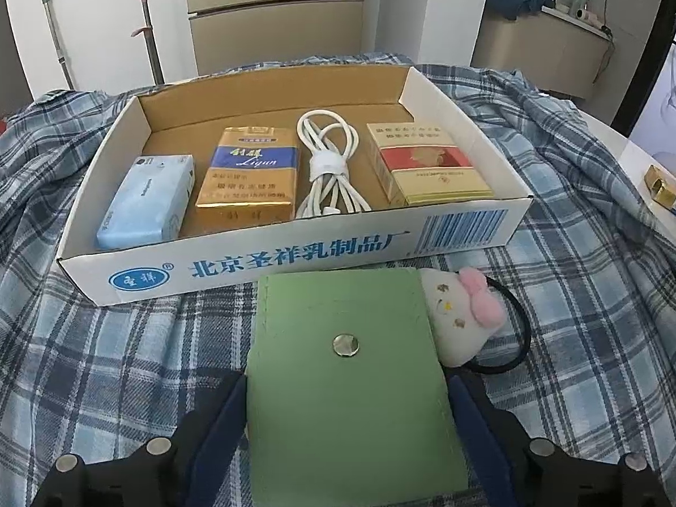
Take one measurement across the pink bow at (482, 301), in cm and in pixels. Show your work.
Physical size: about 3.0 cm
Opposite edges: (466, 267), (496, 328)
Size in the image = sqrt((496 - 466)^2 + (328 - 267)^2) = 68 px
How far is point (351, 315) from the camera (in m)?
0.135
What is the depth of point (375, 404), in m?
0.113
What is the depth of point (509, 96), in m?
0.277
